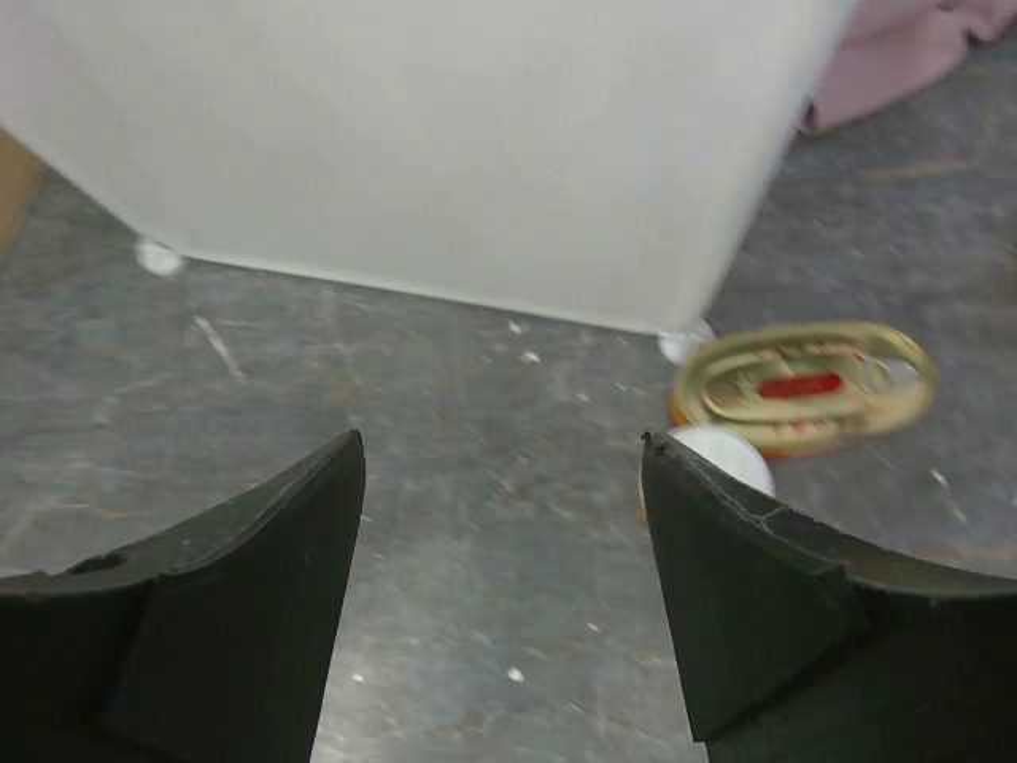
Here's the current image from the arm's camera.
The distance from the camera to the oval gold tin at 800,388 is 367 millimetres.
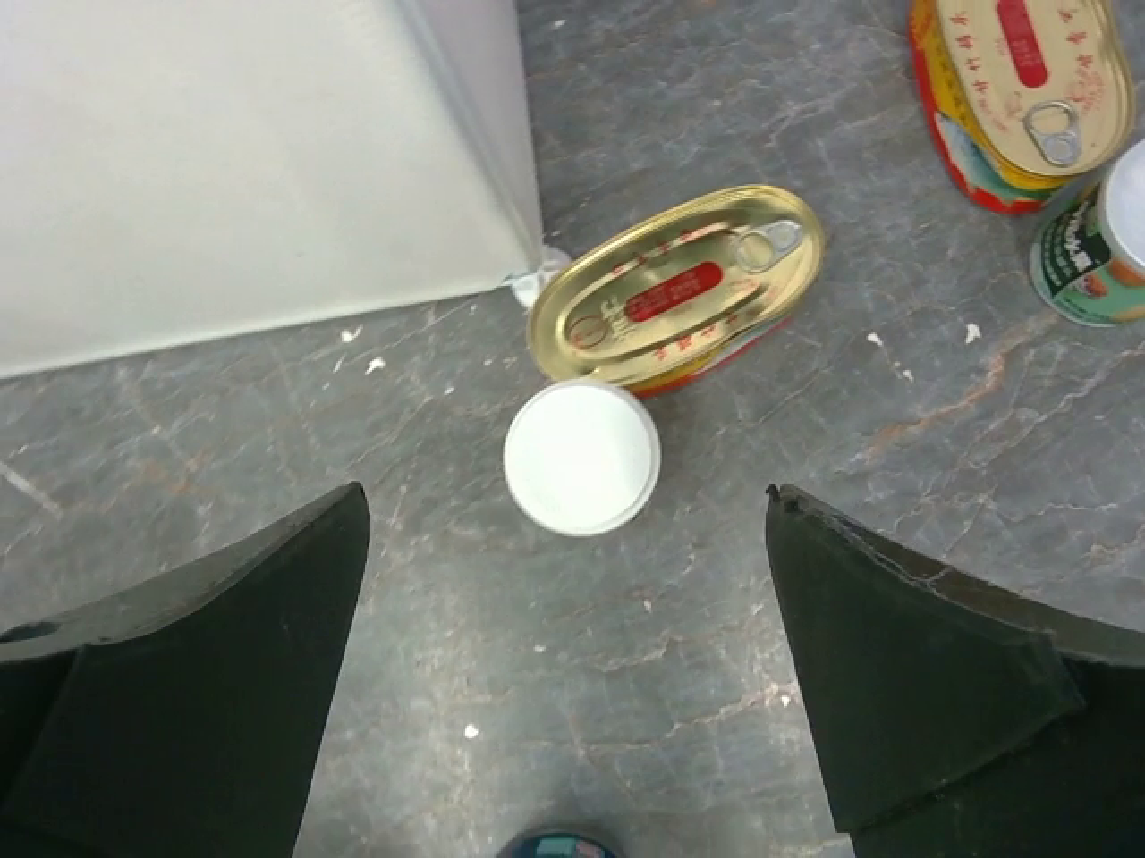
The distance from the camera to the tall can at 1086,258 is 305 millimetres.
